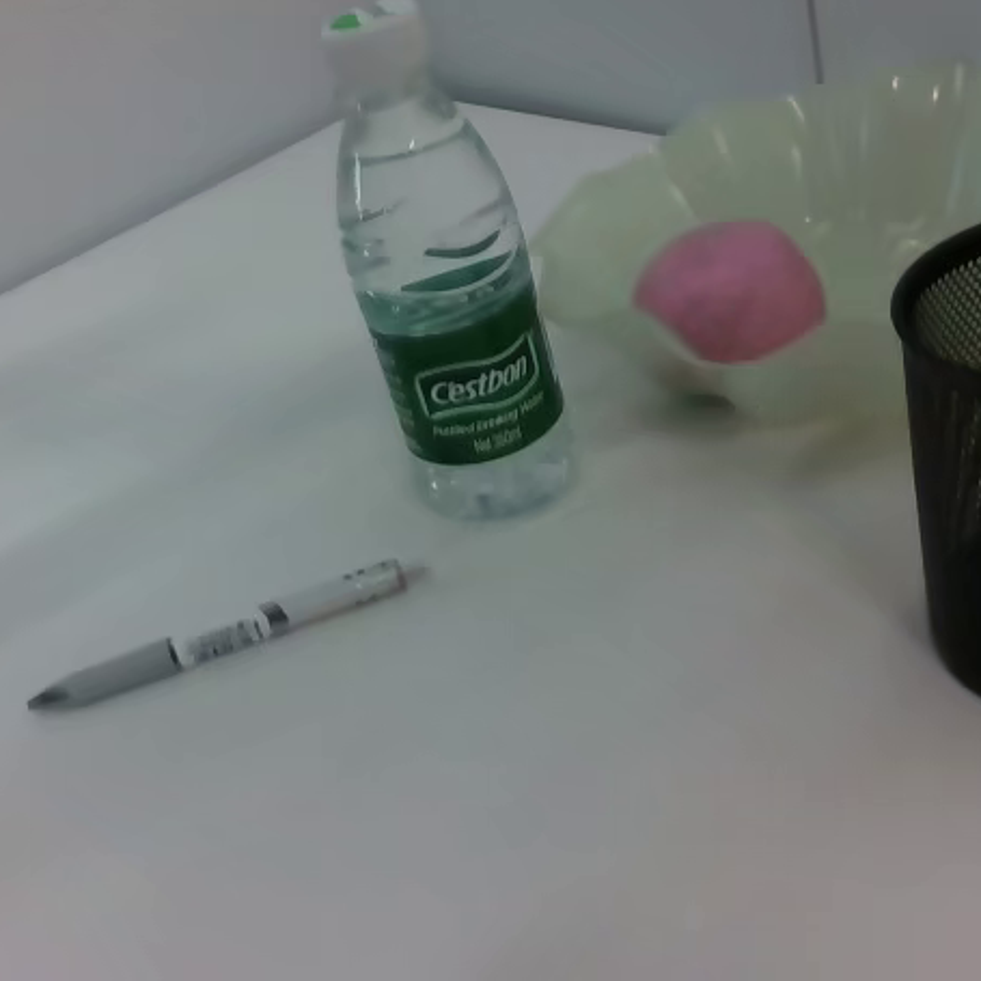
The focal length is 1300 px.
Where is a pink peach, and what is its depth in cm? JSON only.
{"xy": [729, 294], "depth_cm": 45.5}
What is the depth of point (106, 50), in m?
0.834
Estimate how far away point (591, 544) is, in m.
0.448
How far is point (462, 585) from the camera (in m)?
0.451
